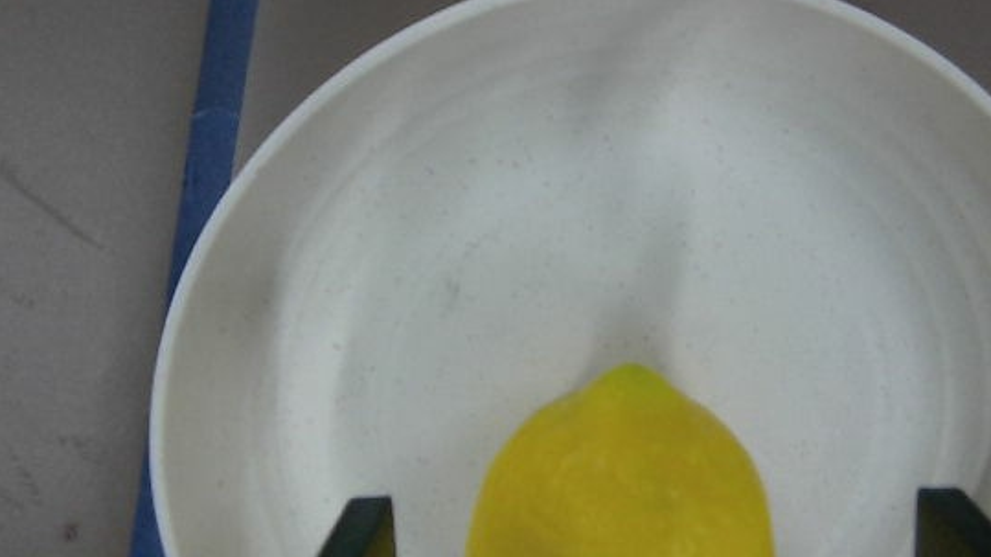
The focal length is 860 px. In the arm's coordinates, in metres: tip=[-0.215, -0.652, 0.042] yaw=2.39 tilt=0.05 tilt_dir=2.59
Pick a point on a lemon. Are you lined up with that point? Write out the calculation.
Lemon: pixel (622, 534)
Spot straight below the gripper: (649, 511)
Gap right in the image ≈ -0.006 m
Gap up in the image ≈ 0.004 m
Image right, in the arm's axes = (cos(yaw), sin(yaw)) = (cos(2.39), sin(2.39)) = (-0.731, 0.683)
Image up, in the arm's axes = (-sin(yaw), cos(yaw)) = (-0.683, -0.731)
Move = gap right · image right + gap up · image up = -0.006 · (-0.731, 0.683) + 0.004 · (-0.683, -0.731) = (0.002, -0.007) m
New position = tip + move = (-0.215, -0.652) + (0.002, -0.007) = (-0.213, -0.659) m
Distance to move = √(0.002² + (-0.007)²) = 0.007 m
Lined up (within 0.02 m)? 0.007 < 0.02, so yes
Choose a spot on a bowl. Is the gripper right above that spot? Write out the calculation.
Bowl: pixel (703, 175)
Spot straight below the gripper: (649, 511)
Gap right in the image ≈ 0.016 m
Gap up in the image ≈ 0.060 m
Image right, in the arm's axes = (cos(yaw), sin(yaw)) = (cos(2.39), sin(2.39)) = (-0.731, 0.683)
Image up, in the arm's axes = (-sin(yaw), cos(yaw)) = (-0.683, -0.731)
Move = gap right · image right + gap up · image up = 0.016 · (-0.731, 0.683) + 0.060 · (-0.683, -0.731) = (-0.053, -0.033) m
New position = tip + move = (-0.215, -0.652) + (-0.053, -0.033) = (-0.268, -0.685) m
Distance to move = √((-0.053)² + (-0.033)²) = 0.062 m
Lined up (within 0.02 m)? 0.062 ≥ 0.02, so no
